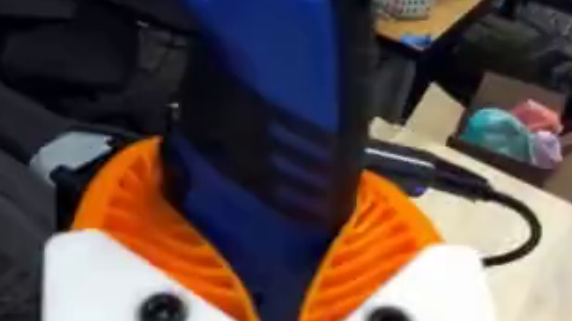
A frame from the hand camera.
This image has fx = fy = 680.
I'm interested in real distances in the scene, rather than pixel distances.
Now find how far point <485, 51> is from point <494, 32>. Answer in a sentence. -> The segment joining point <494, 32> and point <485, 51> has a length of 0.6 ft.
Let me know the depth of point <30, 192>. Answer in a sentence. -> The depth at point <30, 192> is 1.4 ft.
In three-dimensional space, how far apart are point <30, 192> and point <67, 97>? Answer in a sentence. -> Measured in 3D, the distance from point <30, 192> to point <67, 97> is 4.1 ft.
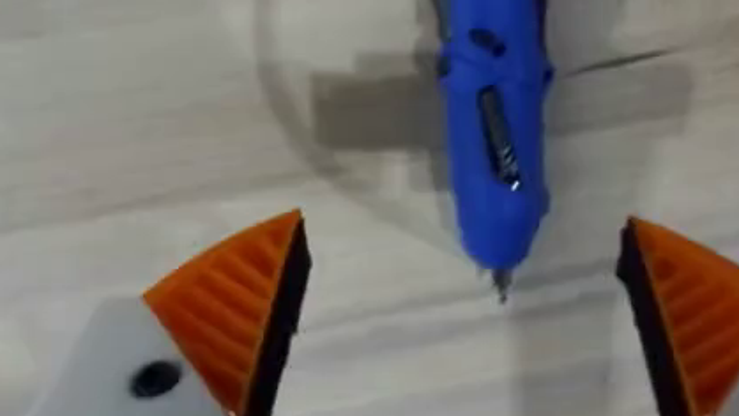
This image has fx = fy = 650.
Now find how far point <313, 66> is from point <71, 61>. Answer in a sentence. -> The segment joining point <71, 61> and point <313, 66> has a length of 0.4 ft.
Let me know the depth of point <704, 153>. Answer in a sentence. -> The depth at point <704, 153> is 1.1 ft.
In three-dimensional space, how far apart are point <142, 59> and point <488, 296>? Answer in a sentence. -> Measured in 3D, the distance from point <142, 59> to point <488, 296> is 0.7 ft.
